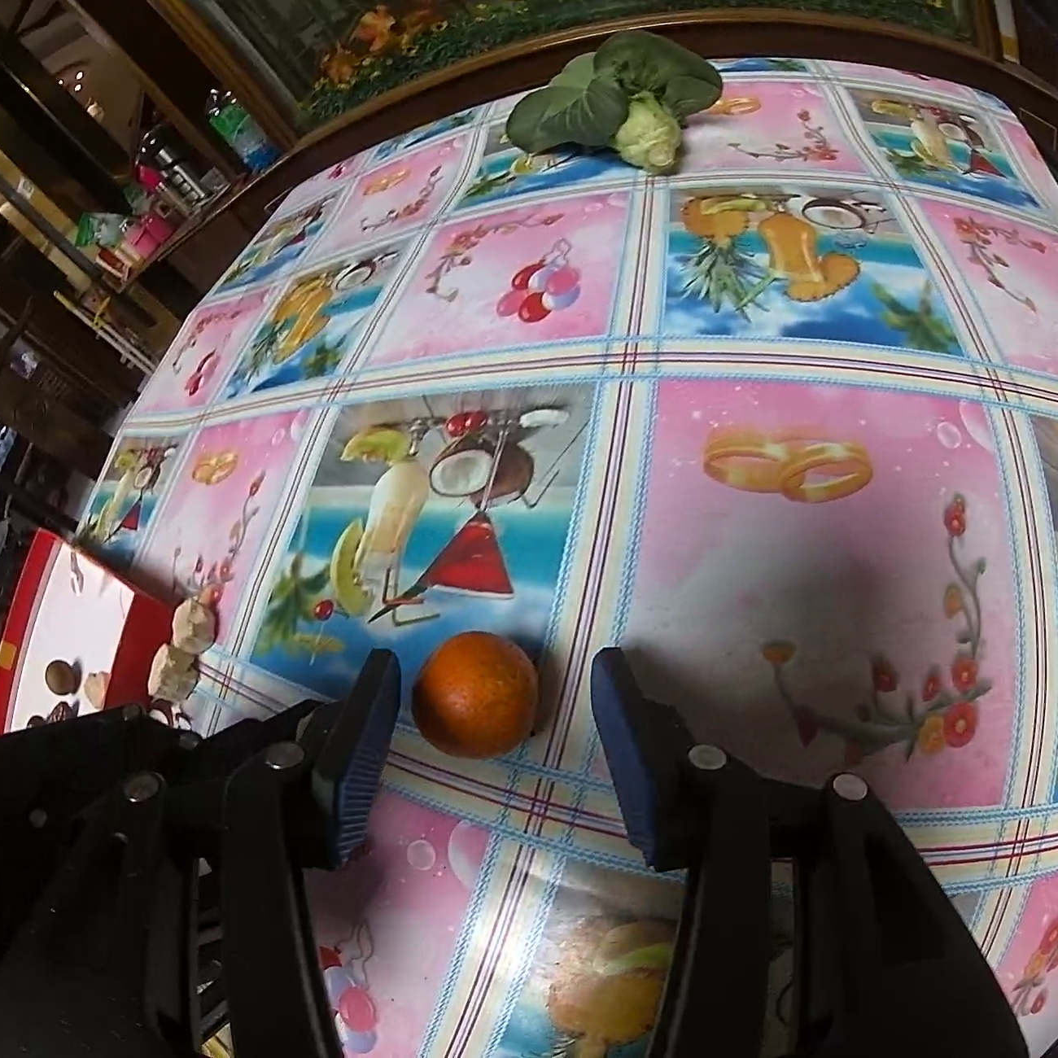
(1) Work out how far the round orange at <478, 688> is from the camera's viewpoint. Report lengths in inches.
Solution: about 4.5 in
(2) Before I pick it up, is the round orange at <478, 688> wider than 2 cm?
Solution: yes
